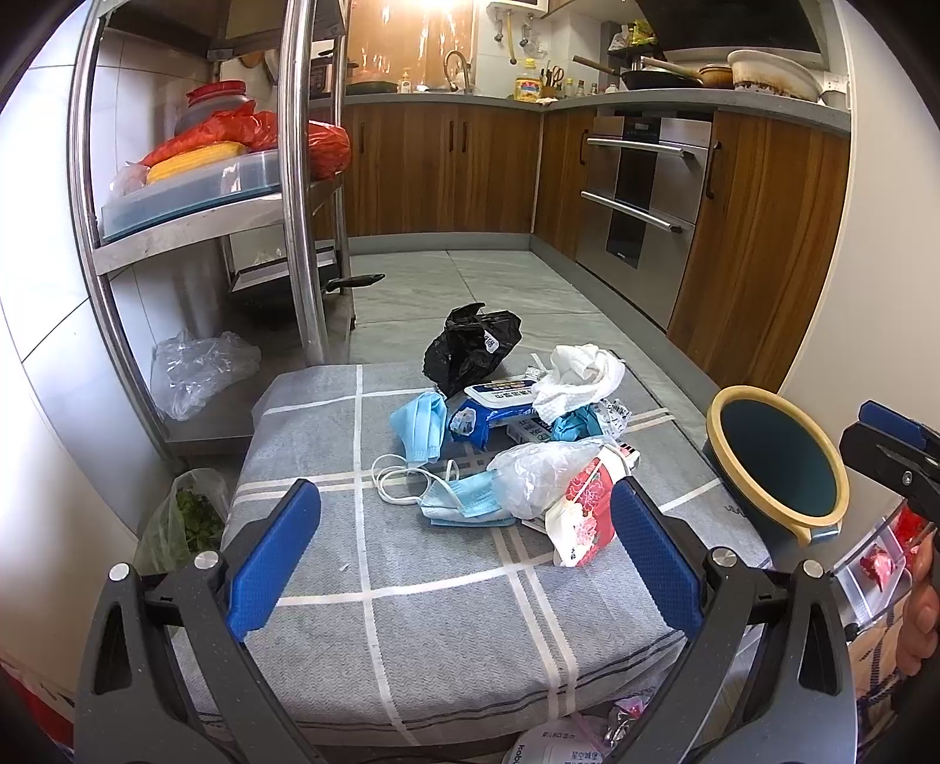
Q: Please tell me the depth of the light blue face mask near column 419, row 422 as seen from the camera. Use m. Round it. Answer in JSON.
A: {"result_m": 0.33}
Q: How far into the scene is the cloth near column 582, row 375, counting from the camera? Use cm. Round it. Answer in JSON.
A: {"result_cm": 32}
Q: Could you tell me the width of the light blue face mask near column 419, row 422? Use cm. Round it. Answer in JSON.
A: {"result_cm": 5}
